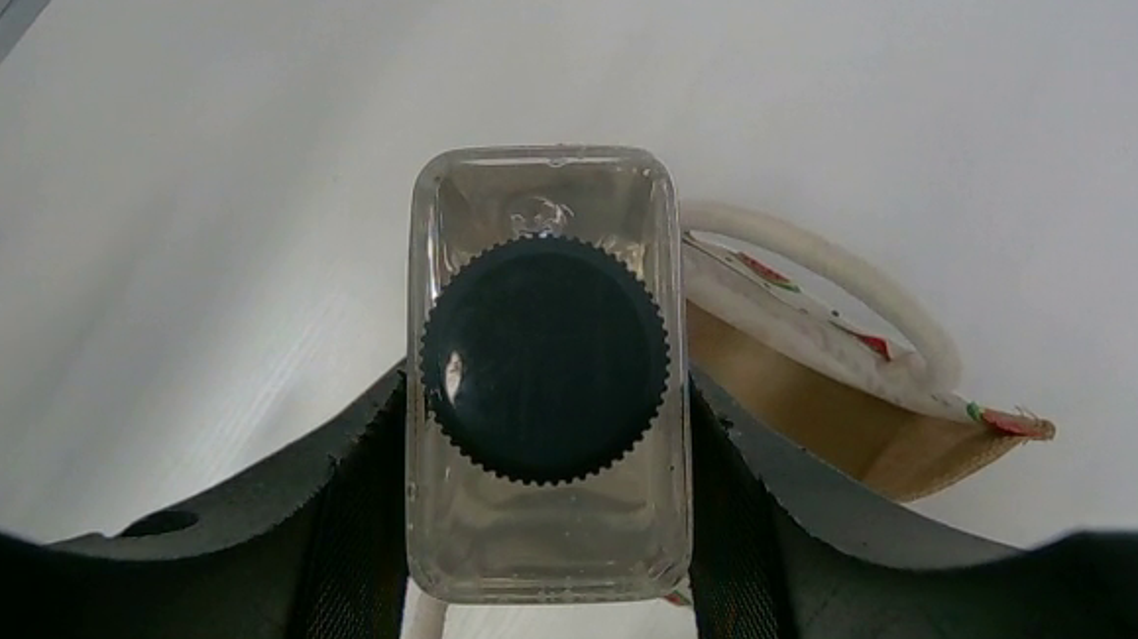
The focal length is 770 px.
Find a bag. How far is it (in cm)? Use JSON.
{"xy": [934, 441], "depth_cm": 33.5}
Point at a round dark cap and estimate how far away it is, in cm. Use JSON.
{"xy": [545, 362], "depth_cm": 10.0}
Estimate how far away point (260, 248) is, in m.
0.494
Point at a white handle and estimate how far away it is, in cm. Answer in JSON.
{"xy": [848, 270], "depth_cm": 42.0}
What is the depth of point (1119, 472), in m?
0.419
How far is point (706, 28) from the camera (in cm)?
50.1
